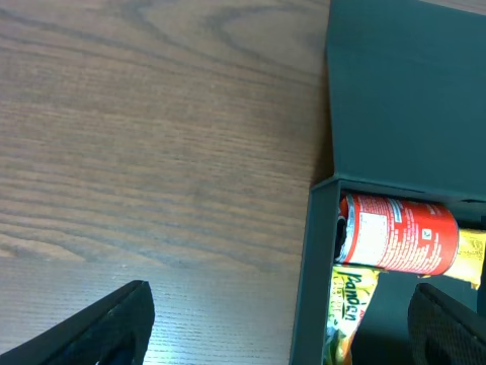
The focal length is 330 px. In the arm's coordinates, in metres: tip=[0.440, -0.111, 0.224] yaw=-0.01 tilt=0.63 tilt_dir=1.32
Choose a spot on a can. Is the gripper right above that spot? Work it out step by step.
Can: pixel (399, 237)
Where the gripper would land: (236, 252)
Error right in the picture ~ 0.129 m
Error up in the picture ~ 0.016 m
Picture right, in the arm's axes = (cos(yaw), sin(yaw)) = (cos(-0.01), sin(-0.01)) = (1.000, -0.010)
Picture up, in the arm's axes = (-sin(yaw), cos(yaw)) = (0.010, 1.000)
Move = error right * picture right + error up * picture up = 0.129 * (1.000, -0.010) + 0.016 * (0.010, 1.000) = (0.129, 0.015) m
Target = tip + move = (0.440, -0.111) + (0.129, 0.015) = (0.569, -0.096) m
Length of the move = sqrt(0.129**2 + 0.015**2) = 0.130 m
Lined up (within 0.02 m)? 0.130 >= 0.02, so no
